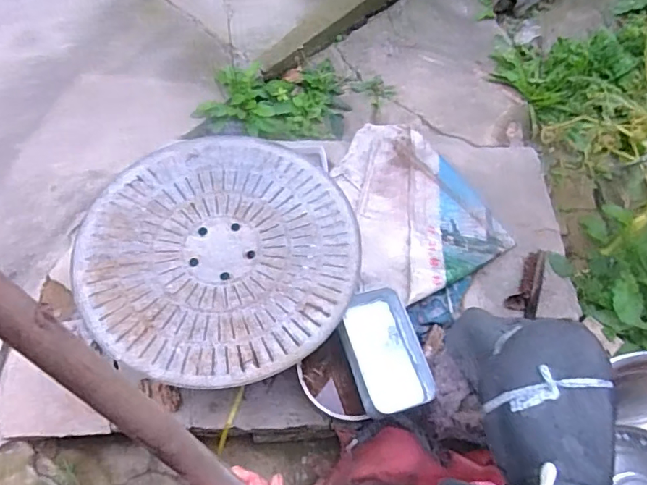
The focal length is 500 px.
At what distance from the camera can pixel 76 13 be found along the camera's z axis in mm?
1490

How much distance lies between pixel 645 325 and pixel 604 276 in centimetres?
12.8

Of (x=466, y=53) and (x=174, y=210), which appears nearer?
(x=174, y=210)

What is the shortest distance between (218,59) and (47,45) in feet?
1.71

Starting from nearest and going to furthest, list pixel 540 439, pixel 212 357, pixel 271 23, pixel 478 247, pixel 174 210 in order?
pixel 540 439 < pixel 212 357 < pixel 174 210 < pixel 478 247 < pixel 271 23

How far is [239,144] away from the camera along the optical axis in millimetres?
1063

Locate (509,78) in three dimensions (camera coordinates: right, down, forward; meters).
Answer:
(0.527, -0.466, 1.424)

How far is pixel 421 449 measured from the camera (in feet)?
2.94

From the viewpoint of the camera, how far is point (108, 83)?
4.432 ft

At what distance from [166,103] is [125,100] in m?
0.12

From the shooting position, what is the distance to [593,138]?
3.906 feet

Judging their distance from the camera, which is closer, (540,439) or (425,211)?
(540,439)

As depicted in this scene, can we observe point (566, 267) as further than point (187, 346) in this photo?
Yes

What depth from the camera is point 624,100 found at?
1188 mm

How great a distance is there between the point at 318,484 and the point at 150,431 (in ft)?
2.38

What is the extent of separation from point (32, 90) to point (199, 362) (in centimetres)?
99.8

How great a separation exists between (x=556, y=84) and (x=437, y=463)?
108.2cm

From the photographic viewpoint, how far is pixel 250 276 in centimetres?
92.4

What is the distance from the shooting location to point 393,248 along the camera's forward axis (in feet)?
3.46

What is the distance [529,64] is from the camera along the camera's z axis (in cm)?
144.9

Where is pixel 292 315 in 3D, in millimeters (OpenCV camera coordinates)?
(-54, 128, 883)

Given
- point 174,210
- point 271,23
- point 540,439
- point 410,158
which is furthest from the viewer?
point 271,23

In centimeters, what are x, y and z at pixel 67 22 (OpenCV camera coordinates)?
(-74.4, -63.8, 145.7)
